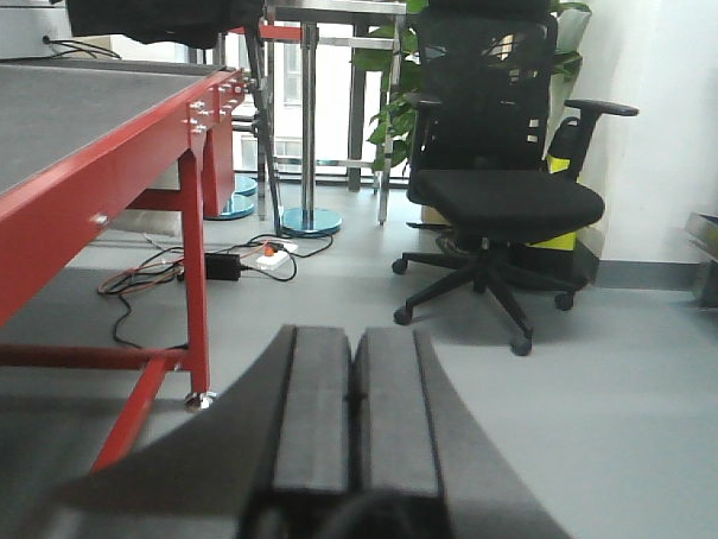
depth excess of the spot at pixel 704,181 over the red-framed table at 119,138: 1.22 metres.
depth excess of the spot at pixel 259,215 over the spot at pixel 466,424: 2.56 metres.
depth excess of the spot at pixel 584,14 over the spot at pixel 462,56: 0.35 metres.
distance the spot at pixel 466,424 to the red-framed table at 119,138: 0.82 metres.
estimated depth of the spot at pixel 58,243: 0.62 metres.
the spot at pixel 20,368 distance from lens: 1.55 metres.
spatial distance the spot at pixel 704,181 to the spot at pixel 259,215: 1.75 metres.
